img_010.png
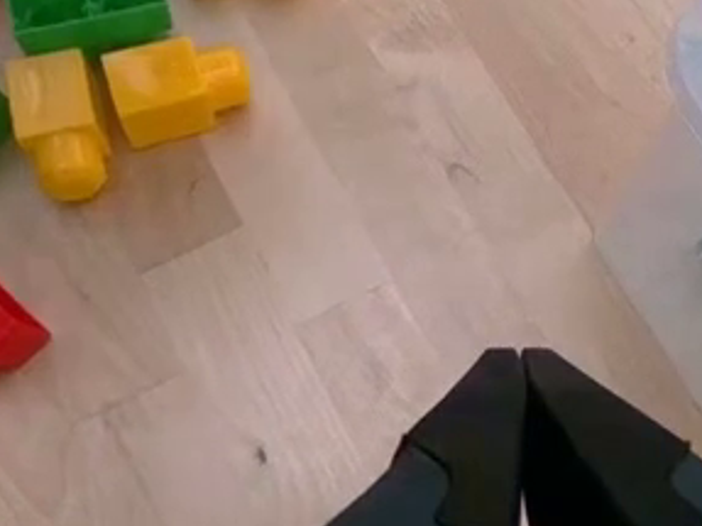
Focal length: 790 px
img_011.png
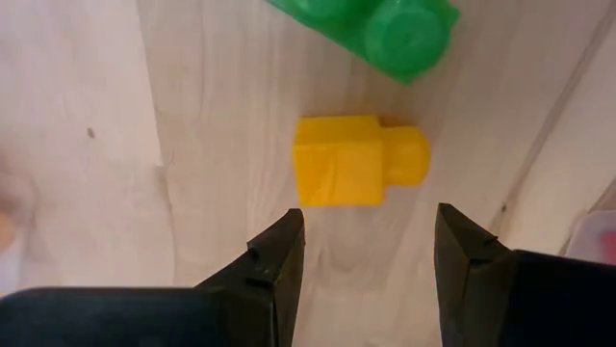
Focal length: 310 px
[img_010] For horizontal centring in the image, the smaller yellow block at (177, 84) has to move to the right.
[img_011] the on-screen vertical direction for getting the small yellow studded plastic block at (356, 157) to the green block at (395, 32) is up
